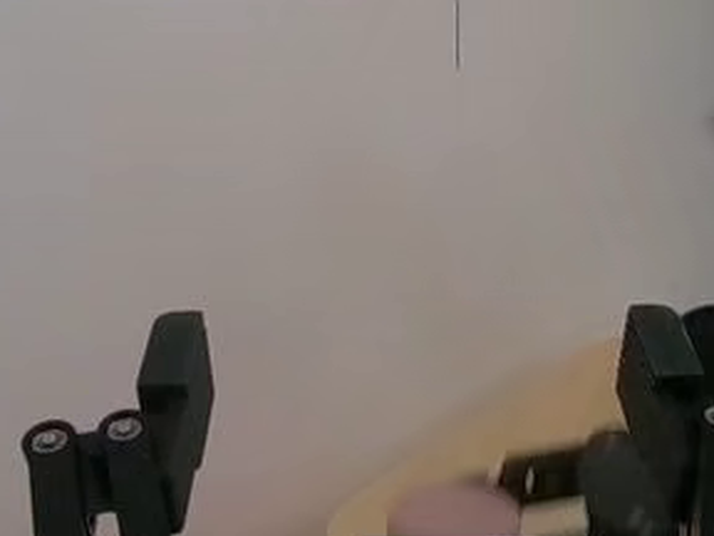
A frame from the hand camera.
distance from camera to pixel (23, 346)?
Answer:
Somewhere near 472 millimeters.
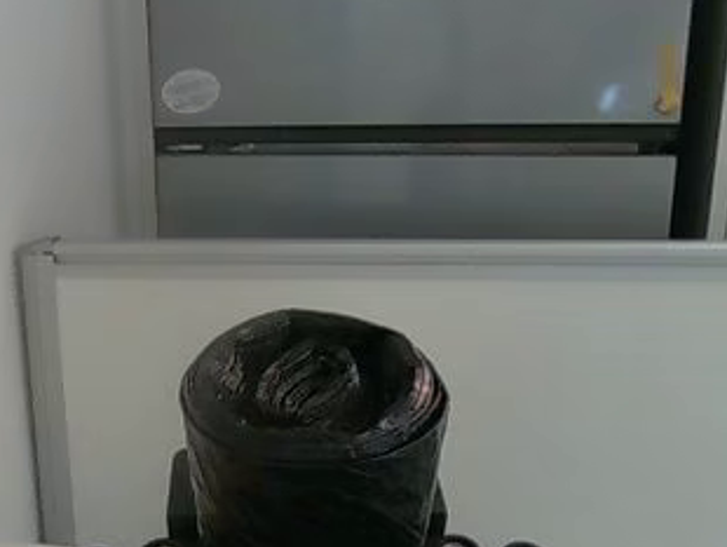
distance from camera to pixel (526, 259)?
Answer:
Somewhere near 819 millimeters.
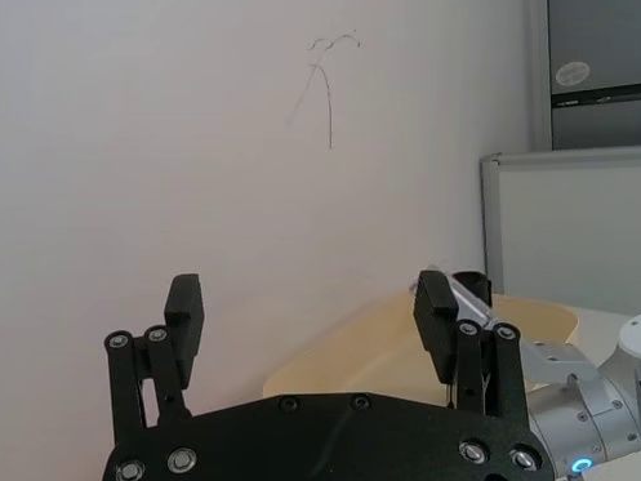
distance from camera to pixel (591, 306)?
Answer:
Somewhere near 975 millimeters.
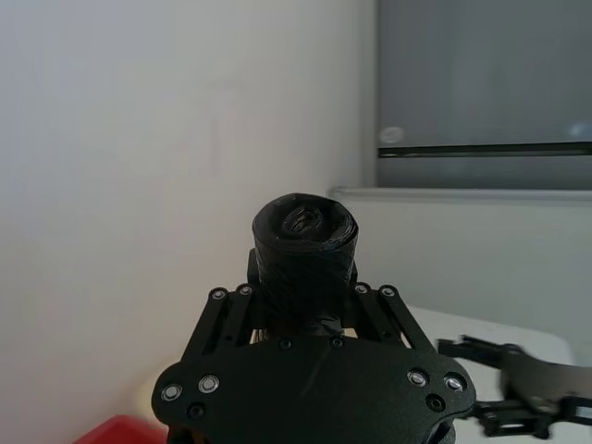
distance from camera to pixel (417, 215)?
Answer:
Somewhere near 897 millimeters.
